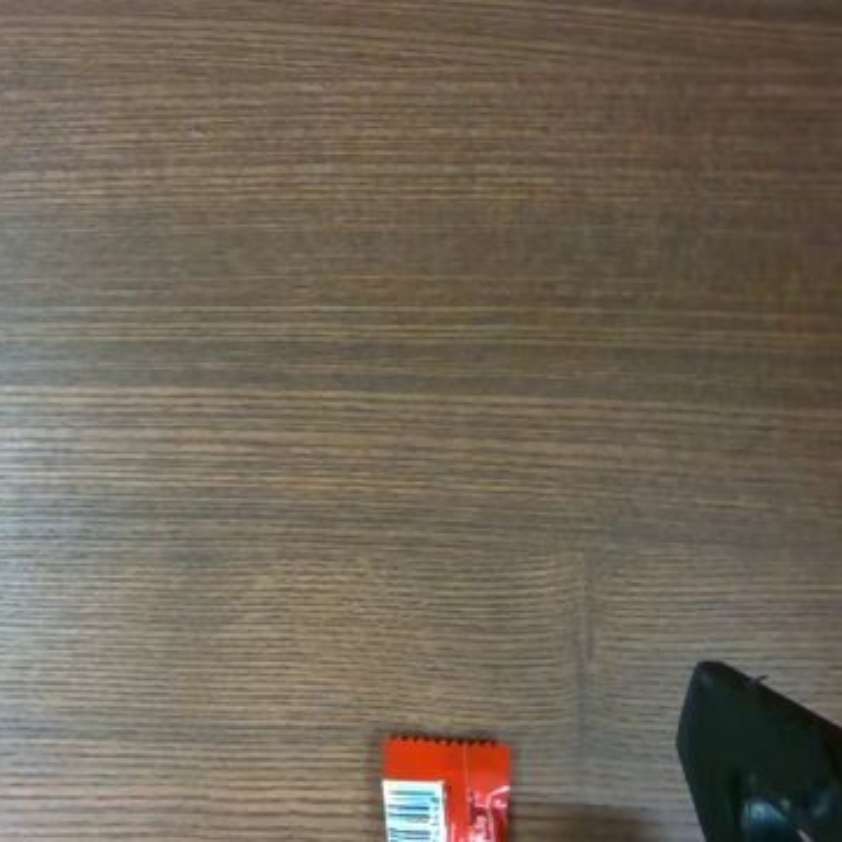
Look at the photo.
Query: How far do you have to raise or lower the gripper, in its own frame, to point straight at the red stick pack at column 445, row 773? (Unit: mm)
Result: Down: 101 mm
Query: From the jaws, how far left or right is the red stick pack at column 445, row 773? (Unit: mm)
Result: Right: 35 mm
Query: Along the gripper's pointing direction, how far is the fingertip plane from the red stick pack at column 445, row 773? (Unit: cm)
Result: 7.5 cm
